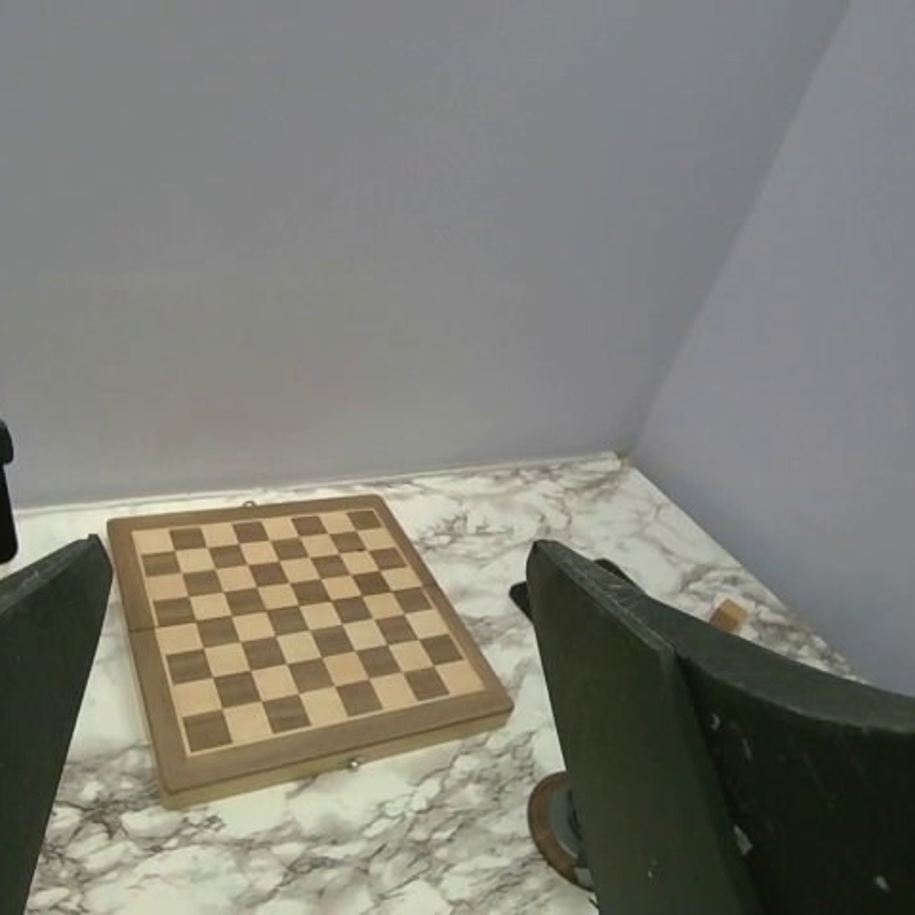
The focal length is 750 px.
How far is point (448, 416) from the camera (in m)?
0.892
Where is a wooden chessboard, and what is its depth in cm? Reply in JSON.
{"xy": [302, 649], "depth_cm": 62.2}
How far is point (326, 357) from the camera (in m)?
0.771
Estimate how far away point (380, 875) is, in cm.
50.6
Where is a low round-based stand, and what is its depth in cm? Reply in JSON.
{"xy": [553, 811], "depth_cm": 55.9}
